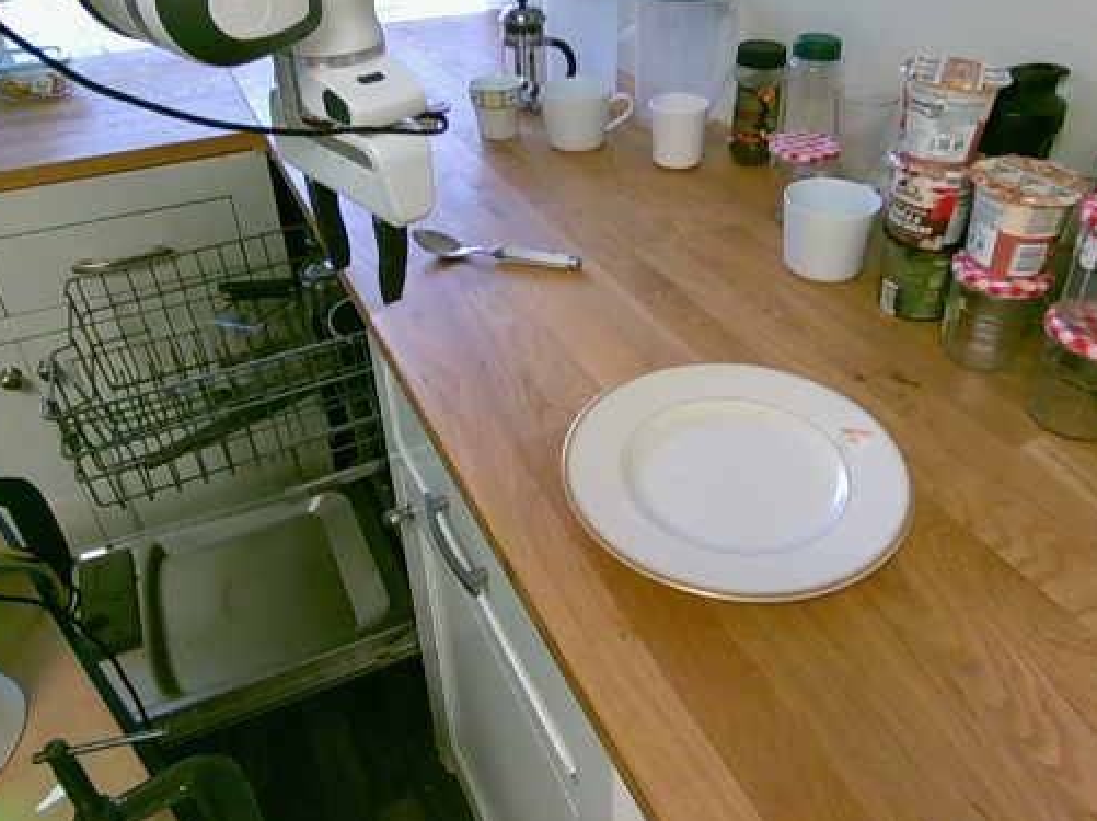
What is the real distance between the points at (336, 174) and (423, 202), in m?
0.09
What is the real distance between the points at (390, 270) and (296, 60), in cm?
18.7
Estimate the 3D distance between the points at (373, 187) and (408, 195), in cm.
3.3
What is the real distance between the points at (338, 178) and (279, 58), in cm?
10.6
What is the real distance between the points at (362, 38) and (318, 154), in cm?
12.1
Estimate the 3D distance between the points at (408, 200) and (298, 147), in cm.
15.2
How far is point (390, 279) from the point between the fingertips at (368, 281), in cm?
5.8
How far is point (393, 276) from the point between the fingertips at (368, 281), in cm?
5.9
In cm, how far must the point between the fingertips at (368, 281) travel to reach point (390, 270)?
6.4
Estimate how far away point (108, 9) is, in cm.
59.2
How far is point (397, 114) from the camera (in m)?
0.64
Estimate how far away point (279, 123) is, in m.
0.75
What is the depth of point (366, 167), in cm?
66.8
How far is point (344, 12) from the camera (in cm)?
62.5
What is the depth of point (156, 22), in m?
0.55
